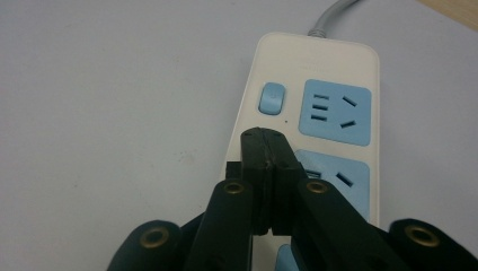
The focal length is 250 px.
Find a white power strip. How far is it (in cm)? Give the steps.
Pixel: (338, 72)
Opposite edges: (243, 98), (379, 137)
Size in the image = √((379 - 243)² + (137 - 98)²) = 141 px
Physical size ≈ 6.9 cm
Depth = focal length · physical size / size in the image = 250 · 6.9 / 141 = 12.2 cm
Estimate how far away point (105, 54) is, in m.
0.189
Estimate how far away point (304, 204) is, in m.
0.064
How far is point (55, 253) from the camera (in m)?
0.128
